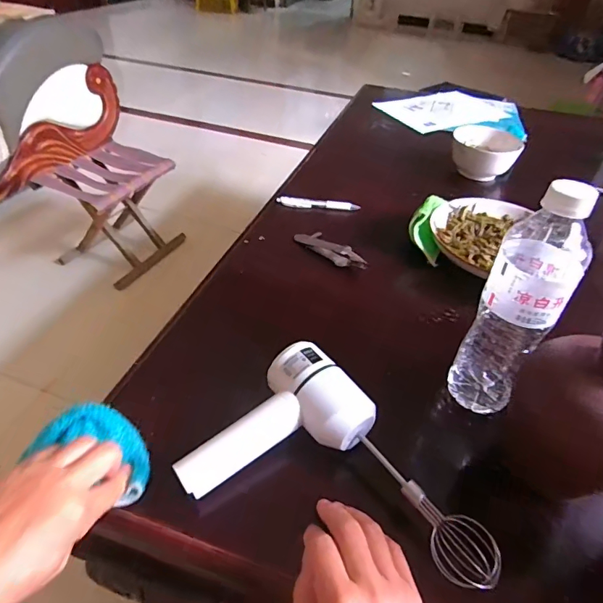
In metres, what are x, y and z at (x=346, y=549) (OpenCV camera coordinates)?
(0.031, 0.168, 0.293)

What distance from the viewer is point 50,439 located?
356 mm

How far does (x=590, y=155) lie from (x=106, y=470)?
4.588ft

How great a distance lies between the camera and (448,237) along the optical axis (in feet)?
2.06

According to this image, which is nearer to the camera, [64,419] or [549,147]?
[64,419]

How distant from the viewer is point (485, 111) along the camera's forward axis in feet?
3.95

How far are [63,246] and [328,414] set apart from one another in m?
1.62

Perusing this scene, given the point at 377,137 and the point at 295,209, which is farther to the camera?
the point at 377,137

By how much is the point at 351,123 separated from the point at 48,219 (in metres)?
1.23

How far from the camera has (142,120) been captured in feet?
7.25

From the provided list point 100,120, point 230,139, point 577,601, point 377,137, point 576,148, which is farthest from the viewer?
point 230,139

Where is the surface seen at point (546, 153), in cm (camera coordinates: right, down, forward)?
(75.1, -45.4, 132.5)

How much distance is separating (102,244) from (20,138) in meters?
0.65

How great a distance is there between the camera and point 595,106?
2.26m

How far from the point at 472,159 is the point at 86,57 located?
175.2cm

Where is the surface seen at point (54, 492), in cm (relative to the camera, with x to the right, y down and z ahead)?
(-16.3, 12.6, 28.7)

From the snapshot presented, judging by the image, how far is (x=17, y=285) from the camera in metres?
1.60

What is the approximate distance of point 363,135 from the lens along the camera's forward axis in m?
0.98

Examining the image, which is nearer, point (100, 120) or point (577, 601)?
point (577, 601)

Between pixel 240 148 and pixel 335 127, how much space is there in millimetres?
1377

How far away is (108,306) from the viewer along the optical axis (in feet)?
4.27

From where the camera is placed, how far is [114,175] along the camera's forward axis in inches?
53.40

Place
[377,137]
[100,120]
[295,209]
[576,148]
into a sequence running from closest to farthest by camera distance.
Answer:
[295,209] → [377,137] → [576,148] → [100,120]
